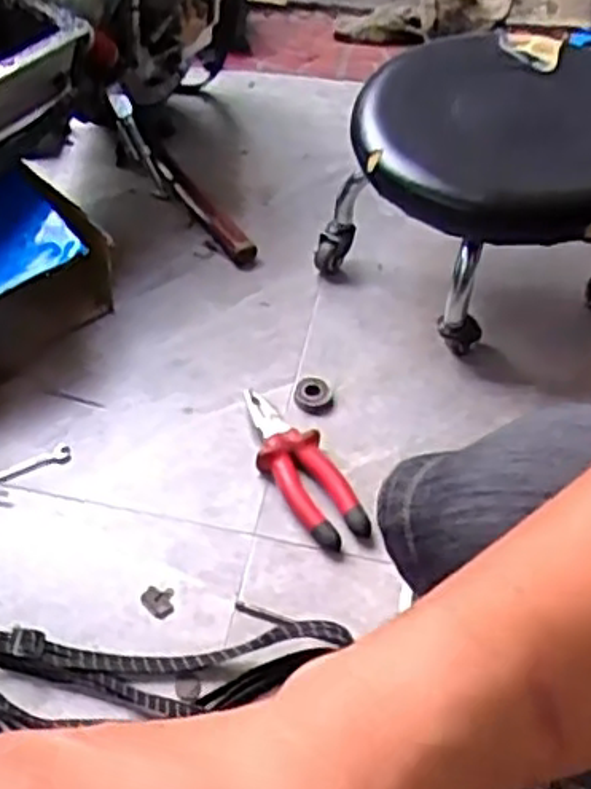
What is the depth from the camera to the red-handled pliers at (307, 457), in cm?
88.9
